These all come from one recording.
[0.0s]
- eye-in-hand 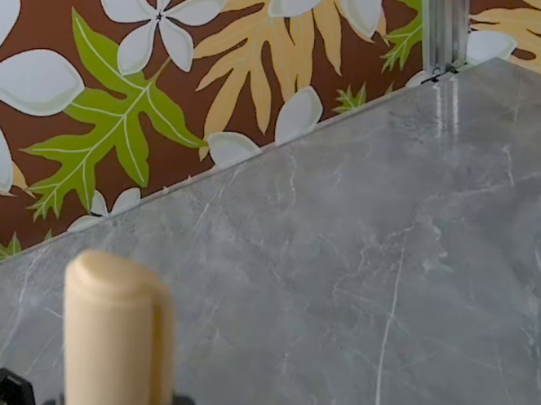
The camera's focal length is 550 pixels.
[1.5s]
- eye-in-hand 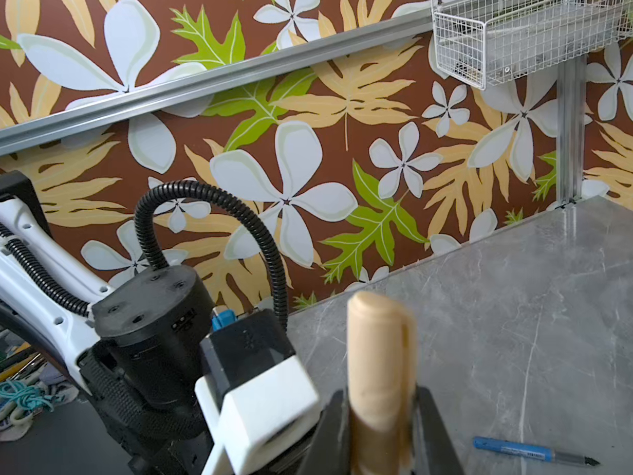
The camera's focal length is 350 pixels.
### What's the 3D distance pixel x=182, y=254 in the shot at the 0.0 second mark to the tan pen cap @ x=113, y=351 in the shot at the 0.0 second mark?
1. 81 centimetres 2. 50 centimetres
2. 50 centimetres

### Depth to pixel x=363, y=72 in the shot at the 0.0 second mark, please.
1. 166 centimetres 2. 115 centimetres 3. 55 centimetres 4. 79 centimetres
4. 79 centimetres

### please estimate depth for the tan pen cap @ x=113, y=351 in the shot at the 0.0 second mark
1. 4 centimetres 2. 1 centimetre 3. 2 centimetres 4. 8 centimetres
4. 8 centimetres

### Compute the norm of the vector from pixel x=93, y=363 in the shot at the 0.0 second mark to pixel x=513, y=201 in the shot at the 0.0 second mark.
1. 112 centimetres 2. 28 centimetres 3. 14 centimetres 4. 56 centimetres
4. 56 centimetres

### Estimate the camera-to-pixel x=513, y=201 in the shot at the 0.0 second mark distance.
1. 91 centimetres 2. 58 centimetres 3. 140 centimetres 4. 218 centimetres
2. 58 centimetres

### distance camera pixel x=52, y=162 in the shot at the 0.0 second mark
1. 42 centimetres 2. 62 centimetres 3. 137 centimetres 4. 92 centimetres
2. 62 centimetres

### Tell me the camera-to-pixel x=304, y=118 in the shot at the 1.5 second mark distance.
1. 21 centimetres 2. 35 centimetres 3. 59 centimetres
3. 59 centimetres

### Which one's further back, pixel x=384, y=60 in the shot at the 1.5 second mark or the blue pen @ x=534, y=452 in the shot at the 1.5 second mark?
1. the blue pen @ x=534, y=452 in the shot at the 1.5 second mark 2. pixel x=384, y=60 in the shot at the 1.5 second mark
2. pixel x=384, y=60 in the shot at the 1.5 second mark

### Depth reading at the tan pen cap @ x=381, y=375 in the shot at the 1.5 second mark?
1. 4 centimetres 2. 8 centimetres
2. 8 centimetres

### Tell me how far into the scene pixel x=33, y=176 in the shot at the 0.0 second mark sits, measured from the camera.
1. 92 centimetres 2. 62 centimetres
2. 62 centimetres

